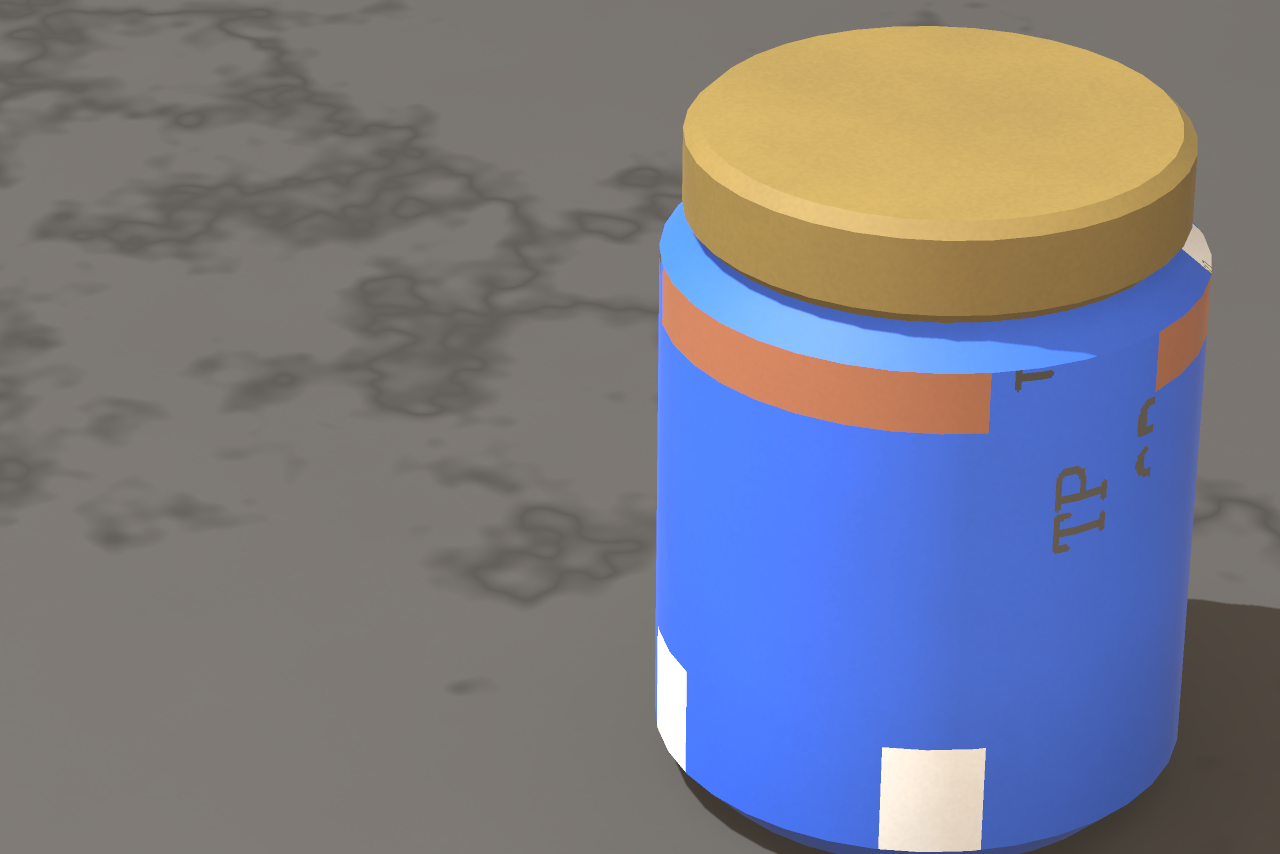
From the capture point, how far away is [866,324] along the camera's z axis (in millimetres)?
595

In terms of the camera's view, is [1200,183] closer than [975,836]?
No

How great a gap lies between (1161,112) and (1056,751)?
0.296 feet

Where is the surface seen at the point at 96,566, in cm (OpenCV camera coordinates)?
(-8.7, 2.2, 70.9)

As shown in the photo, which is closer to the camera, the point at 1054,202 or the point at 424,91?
the point at 1054,202

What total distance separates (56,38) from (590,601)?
0.833ft

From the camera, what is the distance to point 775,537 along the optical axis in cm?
61.1

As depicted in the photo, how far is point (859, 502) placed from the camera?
602 mm

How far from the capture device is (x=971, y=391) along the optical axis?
0.592m

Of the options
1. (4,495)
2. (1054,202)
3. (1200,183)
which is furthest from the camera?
(1200,183)

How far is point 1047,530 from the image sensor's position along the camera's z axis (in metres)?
0.605

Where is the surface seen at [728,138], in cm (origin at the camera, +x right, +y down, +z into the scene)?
(1.2, -4.0, 61.0)

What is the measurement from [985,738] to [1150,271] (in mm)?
69

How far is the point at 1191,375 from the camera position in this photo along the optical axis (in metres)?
0.616

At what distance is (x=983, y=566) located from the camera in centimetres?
60.5

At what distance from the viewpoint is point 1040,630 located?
2.009ft

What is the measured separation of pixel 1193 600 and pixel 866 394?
0.126 meters
